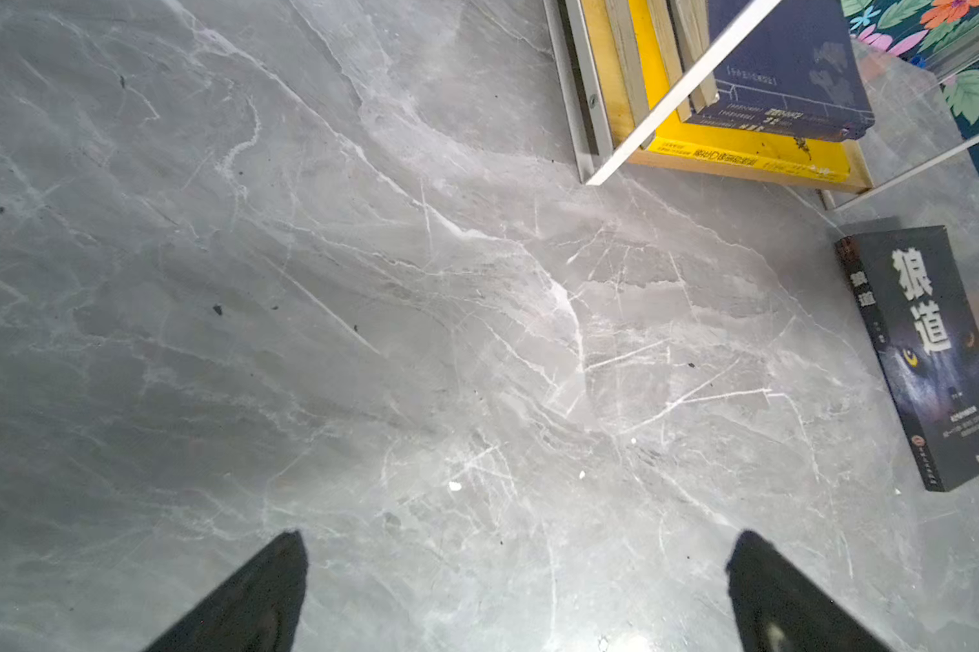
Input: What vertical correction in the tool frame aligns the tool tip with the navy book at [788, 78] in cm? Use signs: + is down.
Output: -8.9
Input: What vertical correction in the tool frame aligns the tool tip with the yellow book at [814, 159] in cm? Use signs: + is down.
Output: -3.7
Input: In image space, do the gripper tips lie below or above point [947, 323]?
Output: below
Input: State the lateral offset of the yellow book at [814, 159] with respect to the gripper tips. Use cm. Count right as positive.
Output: 22.9
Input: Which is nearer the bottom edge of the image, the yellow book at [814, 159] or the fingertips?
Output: the fingertips
